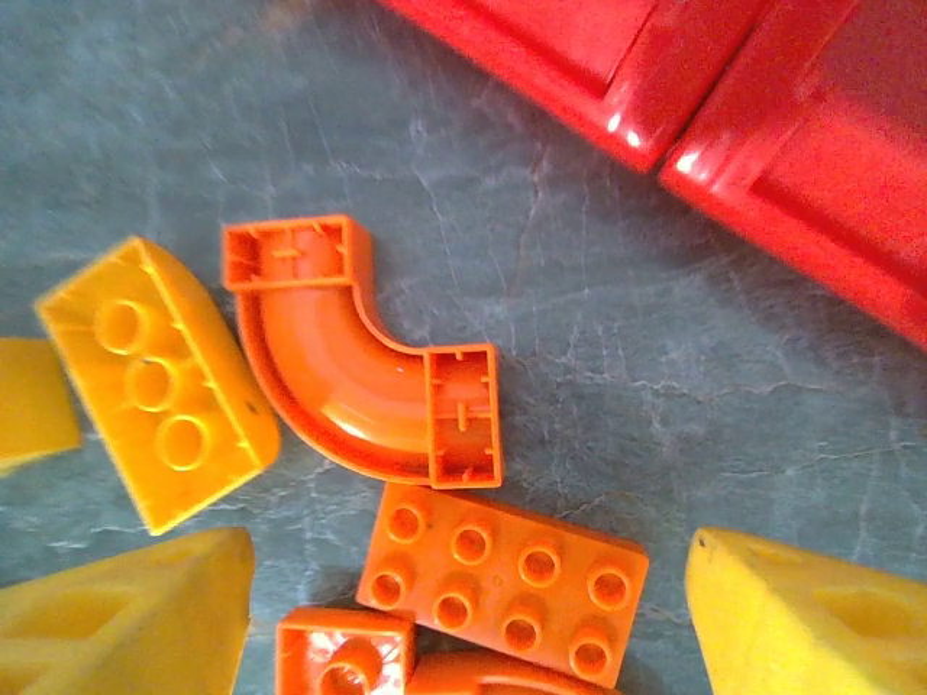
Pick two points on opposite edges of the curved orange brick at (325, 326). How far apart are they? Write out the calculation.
Actual size ≈ 8.8 cm
Edge pixels: (223, 233), (498, 484)
Size in pixels = sqrt((498 - 223)^2 + (484 - 233)^2) = 372 px
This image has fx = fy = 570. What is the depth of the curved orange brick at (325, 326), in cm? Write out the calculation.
Distance from the camera = focal length * actual size / size in pixels = 570 * 8.8 / 372 = 13.5 cm
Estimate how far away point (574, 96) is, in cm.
11.1
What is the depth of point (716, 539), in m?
0.08
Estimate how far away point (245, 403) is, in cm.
13.4
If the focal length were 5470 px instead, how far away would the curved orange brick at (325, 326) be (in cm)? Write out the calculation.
Distance from the camera = focal length * actual size / size in pixels = 5470 * 8.8 / 372 = 129.4 cm
